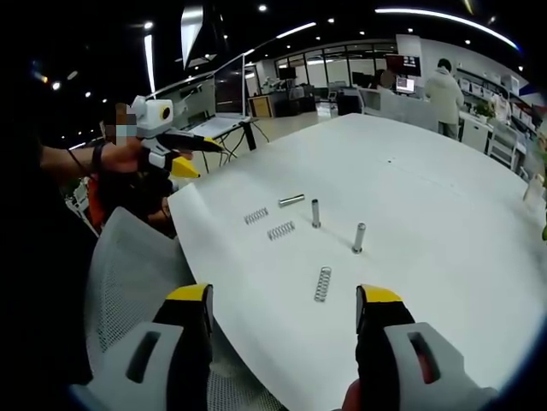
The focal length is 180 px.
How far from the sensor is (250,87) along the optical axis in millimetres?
4799

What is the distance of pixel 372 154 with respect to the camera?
1.721 feet

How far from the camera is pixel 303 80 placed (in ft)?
15.467

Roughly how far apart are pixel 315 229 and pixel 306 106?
5302mm

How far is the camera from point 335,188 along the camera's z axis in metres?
0.416

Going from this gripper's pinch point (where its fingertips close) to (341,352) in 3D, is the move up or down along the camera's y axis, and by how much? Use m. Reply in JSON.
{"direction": "down", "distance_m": 0.113}

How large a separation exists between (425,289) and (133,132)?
54.6cm

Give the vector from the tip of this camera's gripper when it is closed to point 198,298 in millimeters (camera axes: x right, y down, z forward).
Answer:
(-48, -14, -44)

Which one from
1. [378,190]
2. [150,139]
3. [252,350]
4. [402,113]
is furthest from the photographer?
[402,113]

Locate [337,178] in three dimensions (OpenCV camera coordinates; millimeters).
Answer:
(146, -80, 448)

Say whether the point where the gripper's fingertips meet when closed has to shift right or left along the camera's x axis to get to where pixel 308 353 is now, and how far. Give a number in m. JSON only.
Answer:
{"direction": "right", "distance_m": 0.030}

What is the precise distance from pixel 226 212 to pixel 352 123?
0.810 metres

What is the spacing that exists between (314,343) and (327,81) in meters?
6.254

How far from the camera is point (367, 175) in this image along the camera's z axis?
1.427 ft

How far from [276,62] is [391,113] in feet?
18.188

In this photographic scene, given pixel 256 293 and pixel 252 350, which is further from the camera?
pixel 256 293

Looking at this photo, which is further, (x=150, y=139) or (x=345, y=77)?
(x=345, y=77)

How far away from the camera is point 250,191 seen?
0.475 m

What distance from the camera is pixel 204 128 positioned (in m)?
0.650

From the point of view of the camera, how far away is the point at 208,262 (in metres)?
0.313

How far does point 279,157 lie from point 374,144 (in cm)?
36.7

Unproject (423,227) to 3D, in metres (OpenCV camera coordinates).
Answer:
(0.279, 0.035, 0.272)

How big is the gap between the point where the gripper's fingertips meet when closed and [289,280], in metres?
0.143

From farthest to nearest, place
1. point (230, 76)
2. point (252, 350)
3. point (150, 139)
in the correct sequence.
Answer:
1. point (230, 76)
2. point (150, 139)
3. point (252, 350)

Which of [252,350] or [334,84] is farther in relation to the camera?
[334,84]

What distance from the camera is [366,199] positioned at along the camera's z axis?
366 millimetres

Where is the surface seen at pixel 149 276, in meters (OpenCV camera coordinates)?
(-0.233, 0.120, 0.245)
